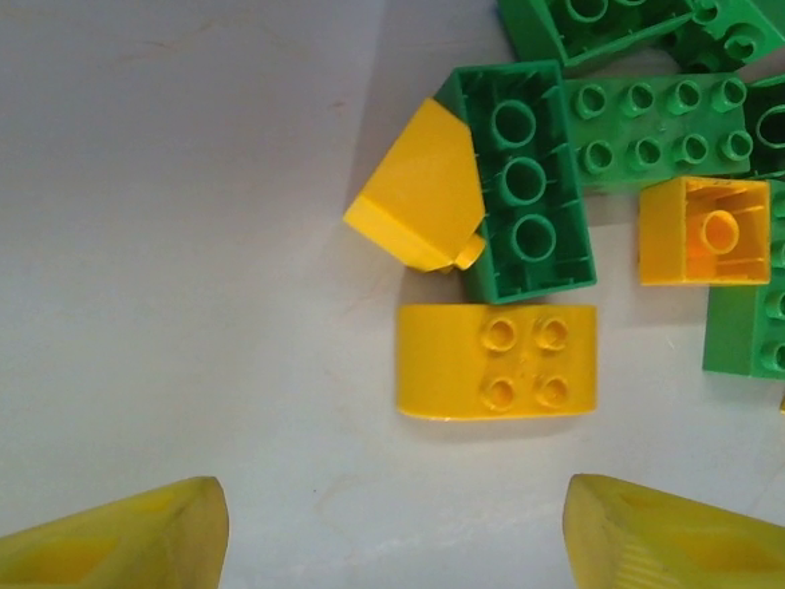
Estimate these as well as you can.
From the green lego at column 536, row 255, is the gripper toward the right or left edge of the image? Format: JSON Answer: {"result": "left"}
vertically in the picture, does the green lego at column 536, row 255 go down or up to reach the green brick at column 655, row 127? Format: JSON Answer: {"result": "up"}
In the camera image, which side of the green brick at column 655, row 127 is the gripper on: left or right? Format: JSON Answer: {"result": "left"}
